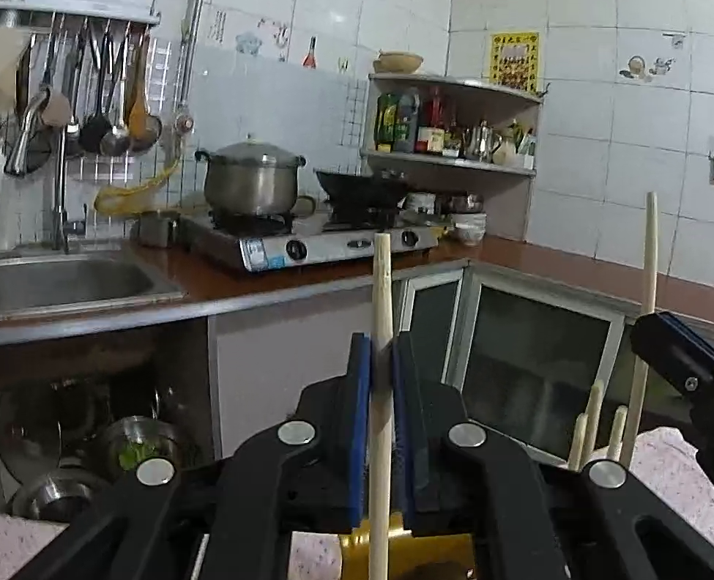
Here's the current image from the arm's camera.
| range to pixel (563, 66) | 1.6 m |
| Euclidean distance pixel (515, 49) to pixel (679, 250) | 1.1 m |
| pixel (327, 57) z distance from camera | 1.5 m |
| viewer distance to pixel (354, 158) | 1.8 m |
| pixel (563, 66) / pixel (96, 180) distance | 1.8 m |
